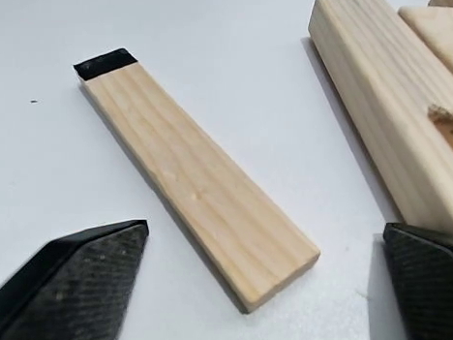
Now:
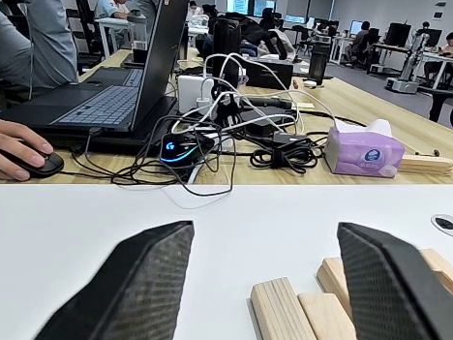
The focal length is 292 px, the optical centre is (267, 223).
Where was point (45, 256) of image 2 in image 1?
[13, 3]
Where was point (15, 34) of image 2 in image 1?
out of view
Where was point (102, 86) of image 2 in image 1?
out of view
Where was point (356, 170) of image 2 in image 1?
out of view
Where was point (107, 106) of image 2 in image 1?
out of view
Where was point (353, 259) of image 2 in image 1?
on the gripper
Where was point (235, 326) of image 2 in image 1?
[285, 70]
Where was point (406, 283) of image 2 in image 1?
on the gripper
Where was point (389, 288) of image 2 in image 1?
on the gripper
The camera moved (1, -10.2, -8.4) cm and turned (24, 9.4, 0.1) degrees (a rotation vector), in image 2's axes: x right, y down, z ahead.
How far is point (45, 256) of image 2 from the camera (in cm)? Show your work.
In image 1: (13, 3)
Lens distortion: too large to triangulate
Depth: about 30.3 cm
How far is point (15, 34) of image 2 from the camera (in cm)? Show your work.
In image 1: out of view, so can't triangulate
Depth: about 70.1 cm
